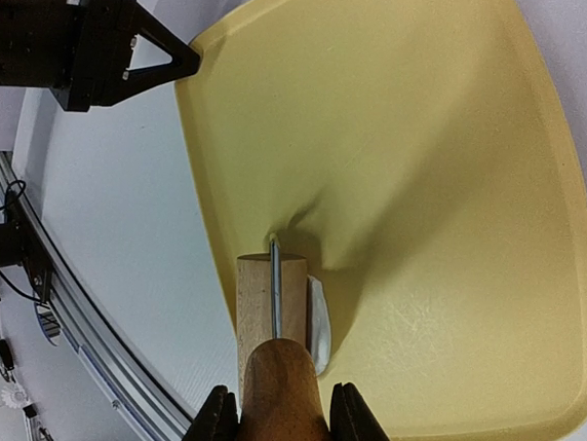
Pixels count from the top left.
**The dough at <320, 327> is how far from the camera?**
188 mm

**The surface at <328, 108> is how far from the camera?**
185 mm

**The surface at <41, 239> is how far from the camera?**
391 mm

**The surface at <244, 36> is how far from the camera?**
204 mm

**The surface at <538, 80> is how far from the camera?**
131 mm

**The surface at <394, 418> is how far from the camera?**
189 mm

